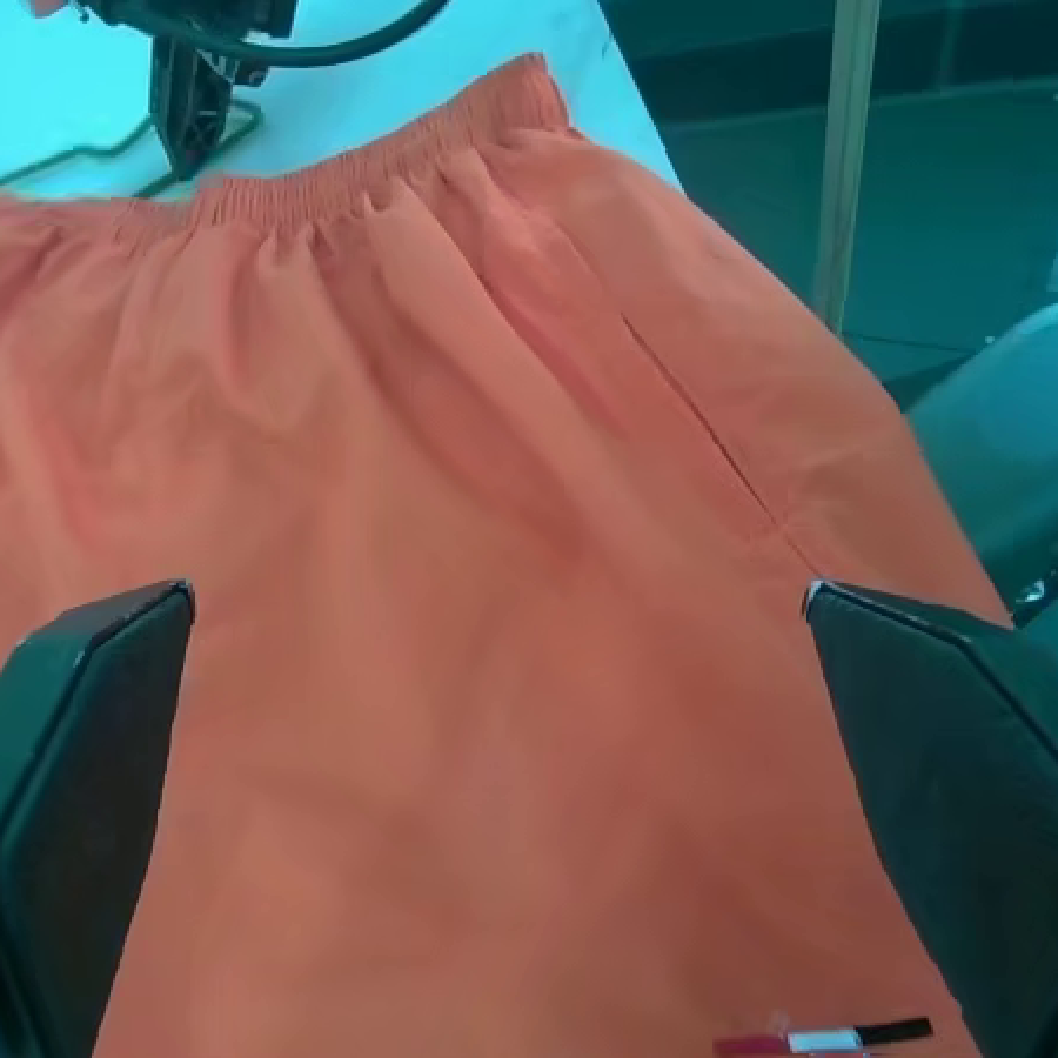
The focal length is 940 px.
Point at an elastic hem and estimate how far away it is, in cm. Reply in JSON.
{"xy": [518, 95], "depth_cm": 33.8}
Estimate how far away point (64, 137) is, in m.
0.49
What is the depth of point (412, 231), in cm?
31.8
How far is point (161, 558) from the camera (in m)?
0.29
